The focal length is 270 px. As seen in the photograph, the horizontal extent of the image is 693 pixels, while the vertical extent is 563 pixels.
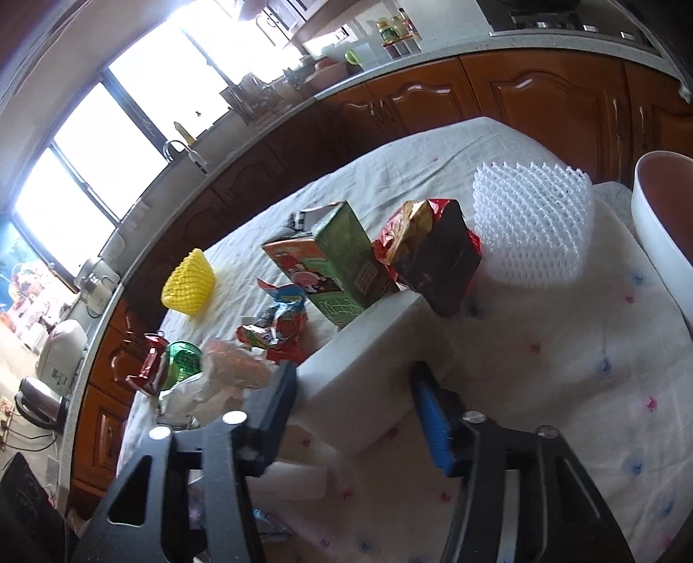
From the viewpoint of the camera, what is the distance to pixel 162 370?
30.9 cm

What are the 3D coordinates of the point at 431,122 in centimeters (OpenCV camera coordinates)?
(27.3, -59.9, 74.1)

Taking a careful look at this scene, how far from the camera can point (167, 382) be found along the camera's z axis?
0.607 ft

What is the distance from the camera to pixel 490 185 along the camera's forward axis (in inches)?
6.56

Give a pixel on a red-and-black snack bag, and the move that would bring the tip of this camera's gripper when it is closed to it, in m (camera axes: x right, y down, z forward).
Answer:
(433, 251), offset (0.040, -0.059, 0.000)

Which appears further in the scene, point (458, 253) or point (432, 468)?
point (458, 253)

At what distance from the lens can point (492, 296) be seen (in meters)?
0.141

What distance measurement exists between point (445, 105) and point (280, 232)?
32.12 inches

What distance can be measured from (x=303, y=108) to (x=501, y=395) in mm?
1451

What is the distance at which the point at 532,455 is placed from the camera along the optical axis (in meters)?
0.054

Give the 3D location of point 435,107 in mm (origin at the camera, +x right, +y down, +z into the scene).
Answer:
(270, -610, 668)

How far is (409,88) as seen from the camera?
672 millimetres

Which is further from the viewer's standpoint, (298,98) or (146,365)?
(298,98)

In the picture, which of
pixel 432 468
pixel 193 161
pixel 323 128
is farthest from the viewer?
pixel 193 161

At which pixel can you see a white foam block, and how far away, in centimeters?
[368, 351], 10.8 centimeters

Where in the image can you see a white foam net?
[533, 225]

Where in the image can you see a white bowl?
[663,225]

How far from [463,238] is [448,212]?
0.63 inches

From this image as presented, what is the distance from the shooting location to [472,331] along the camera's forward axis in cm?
13.5

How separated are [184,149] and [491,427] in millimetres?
1859

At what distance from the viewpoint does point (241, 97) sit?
1.149 metres
